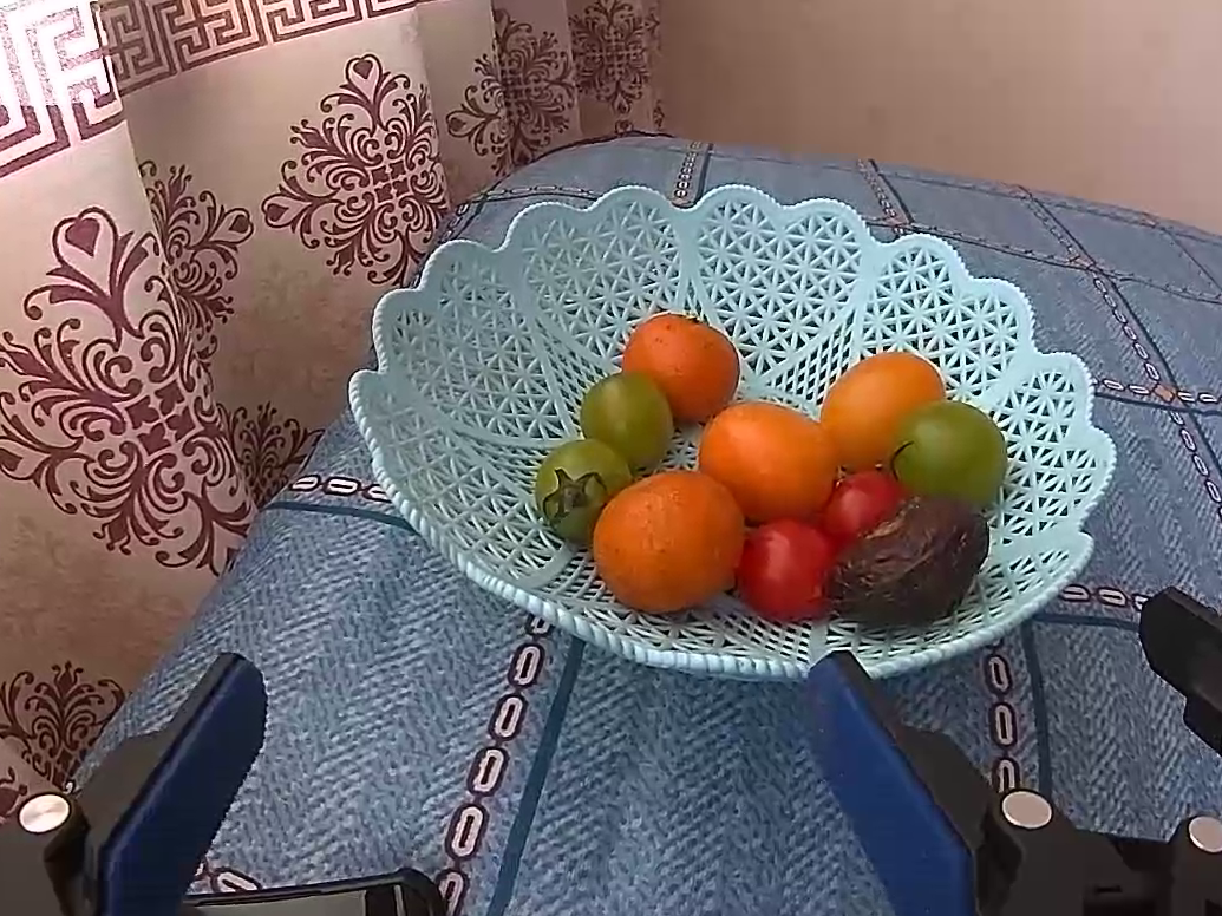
The pale mint lattice basket located at (488,353) is the goal: which vertical direction on screen gets the brown fruit located at (914,567) there?
(a) down
(b) up
Answer: (b)
In the wrist camera image, does the brown fruit located at (914,567) need to be moved right or left to be at the pale mint lattice basket located at (488,353)?
(a) left
(b) right
Answer: (a)
Which side of the image would the orange located at (671,535) move toward on its way to the brown fruit located at (914,567), the left or the right?
(a) right
(b) left
Answer: (a)
As seen in the frame, should the pale mint lattice basket located at (488,353) be carried up or down to reach the orange located at (671,535)?
(a) up
(b) down
Answer: (b)
Given that the orange located at (671,535) won't move, must the green tomato located at (947,450) go left or right to reach it?
(a) left
(b) right
Answer: (a)
Can you confirm whether the orange located at (671,535) is wider than 20 mm?
(a) No
(b) Yes
Answer: (b)
